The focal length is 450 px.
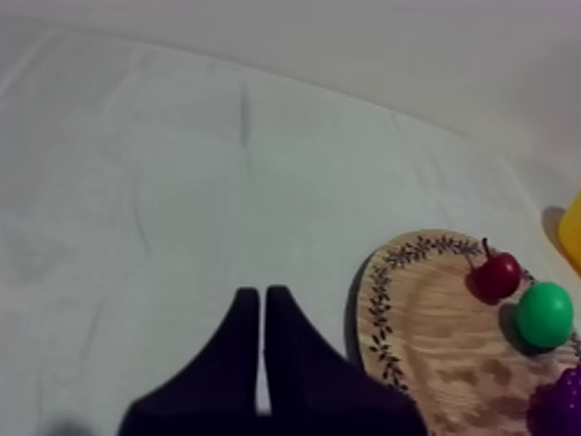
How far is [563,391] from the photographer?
0.988ft

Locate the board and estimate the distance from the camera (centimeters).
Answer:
(425, 326), 36.7 centimeters

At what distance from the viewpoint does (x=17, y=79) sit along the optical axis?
1.469ft

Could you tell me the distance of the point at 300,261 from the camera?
1.270 feet

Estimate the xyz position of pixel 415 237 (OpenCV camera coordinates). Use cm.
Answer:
(12.6, 1.9, 44.0)

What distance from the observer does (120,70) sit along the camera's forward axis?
0.52 m

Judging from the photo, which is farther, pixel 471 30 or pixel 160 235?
pixel 471 30

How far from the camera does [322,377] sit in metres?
0.08

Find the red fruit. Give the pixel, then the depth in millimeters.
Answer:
[499, 276], 401 millimeters

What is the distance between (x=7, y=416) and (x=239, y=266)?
215 mm

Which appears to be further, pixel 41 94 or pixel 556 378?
pixel 41 94

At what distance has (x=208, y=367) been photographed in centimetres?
8.5

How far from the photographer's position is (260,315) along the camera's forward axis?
12.5 centimetres

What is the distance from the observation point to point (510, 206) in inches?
23.78

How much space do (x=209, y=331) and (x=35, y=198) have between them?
193 mm

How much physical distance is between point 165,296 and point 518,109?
0.67m

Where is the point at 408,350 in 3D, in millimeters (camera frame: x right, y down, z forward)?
(96, 106, 342)

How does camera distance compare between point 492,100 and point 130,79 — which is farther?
point 492,100

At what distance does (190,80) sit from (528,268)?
495mm
